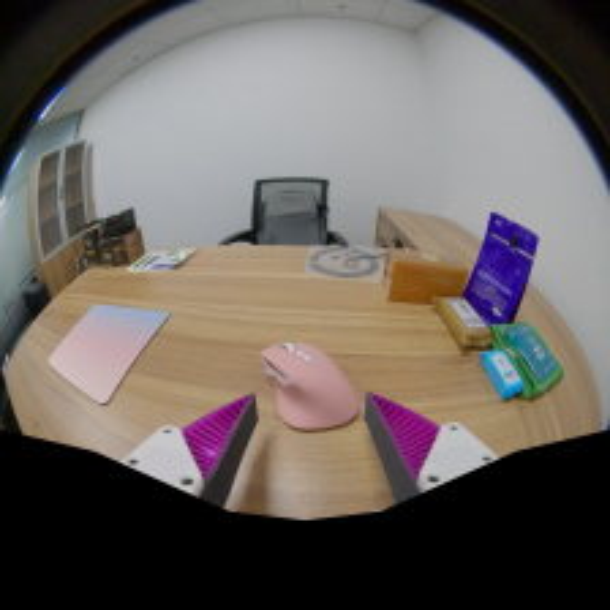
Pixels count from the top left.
Query: 7.8 cm — is point column 314, row 494 closer than that to the camera?
Result: no
Query: How far is point column 241, row 273 from me, looking through this camera? Give it in centimeters.
Result: 49.4 cm
Query: From the camera's point of view, is point column 499, row 371 or point column 328, row 170 farther away?
Result: point column 328, row 170
Query: Looking at this photo, what's the depth of point column 287, row 186? Give it in centimeters.
Result: 122.8 cm
Query: Work out how far point column 314, row 494 is from point column 200, row 366. Give it in centimeters.
Result: 20.3 cm
Query: I'd like to know which is nearer the camera: point column 241, row 333 or point column 200, row 366.
Result: point column 200, row 366
